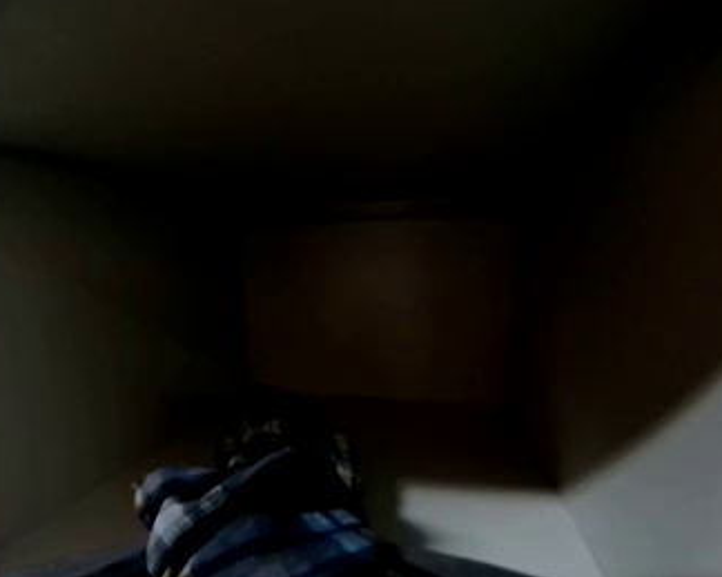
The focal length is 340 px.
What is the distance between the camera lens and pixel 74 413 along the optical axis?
0.470ft

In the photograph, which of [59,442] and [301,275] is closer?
[59,442]

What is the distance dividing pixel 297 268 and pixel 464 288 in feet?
0.59

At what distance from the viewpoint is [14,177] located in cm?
12.1

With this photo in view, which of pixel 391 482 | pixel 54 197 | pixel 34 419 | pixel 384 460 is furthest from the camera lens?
pixel 384 460

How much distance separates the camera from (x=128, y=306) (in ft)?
0.67

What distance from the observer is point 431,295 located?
1.219 feet

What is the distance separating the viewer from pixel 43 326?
5.20 inches

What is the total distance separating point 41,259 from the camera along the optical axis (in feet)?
0.45

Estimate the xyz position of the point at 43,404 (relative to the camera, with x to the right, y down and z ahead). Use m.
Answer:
(-0.172, 0.055, 0.123)

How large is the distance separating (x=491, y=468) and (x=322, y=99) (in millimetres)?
243

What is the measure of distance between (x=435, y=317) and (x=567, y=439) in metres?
0.20

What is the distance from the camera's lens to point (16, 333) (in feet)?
0.38

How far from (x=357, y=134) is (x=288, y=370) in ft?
0.93

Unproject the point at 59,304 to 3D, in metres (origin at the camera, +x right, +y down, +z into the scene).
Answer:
(-0.169, -0.001, 0.144)

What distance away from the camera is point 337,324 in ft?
1.26

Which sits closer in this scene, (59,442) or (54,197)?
(59,442)
